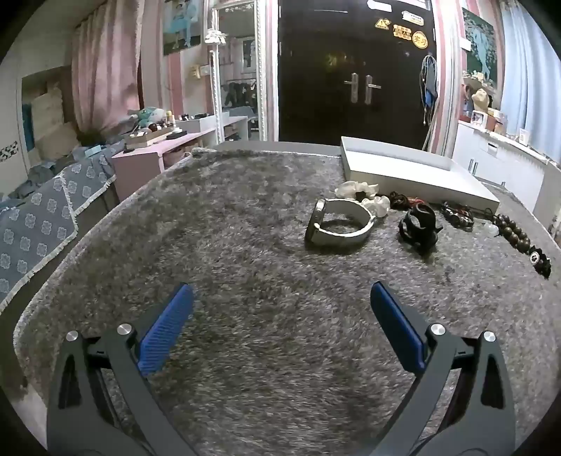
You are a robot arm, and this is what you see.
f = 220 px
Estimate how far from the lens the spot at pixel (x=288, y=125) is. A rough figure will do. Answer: 1.8 m.
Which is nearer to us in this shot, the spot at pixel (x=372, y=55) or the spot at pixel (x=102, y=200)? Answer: The spot at pixel (x=102, y=200).
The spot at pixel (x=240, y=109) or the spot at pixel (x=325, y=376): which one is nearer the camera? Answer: The spot at pixel (x=325, y=376).
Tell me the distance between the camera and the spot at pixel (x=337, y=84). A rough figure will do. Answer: 1.5 m.
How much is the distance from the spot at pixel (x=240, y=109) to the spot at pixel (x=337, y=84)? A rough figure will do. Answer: 1.0 m.
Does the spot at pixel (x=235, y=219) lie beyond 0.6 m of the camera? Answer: No.
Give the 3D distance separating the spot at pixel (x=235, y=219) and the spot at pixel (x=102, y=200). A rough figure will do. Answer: 1.4 m.
